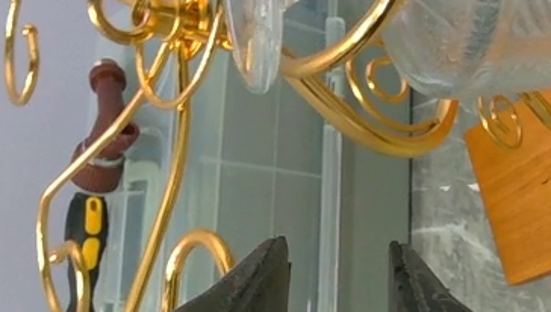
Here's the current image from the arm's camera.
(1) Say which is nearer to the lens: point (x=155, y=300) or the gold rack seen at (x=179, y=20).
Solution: gold rack seen at (x=179, y=20)
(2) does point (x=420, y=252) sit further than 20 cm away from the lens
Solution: yes
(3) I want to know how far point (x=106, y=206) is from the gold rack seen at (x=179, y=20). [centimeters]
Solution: 32.5
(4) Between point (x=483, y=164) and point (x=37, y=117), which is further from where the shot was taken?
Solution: point (x=37, y=117)
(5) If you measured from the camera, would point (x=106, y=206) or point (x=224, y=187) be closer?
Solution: point (x=224, y=187)
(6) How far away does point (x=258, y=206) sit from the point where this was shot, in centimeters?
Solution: 45.0
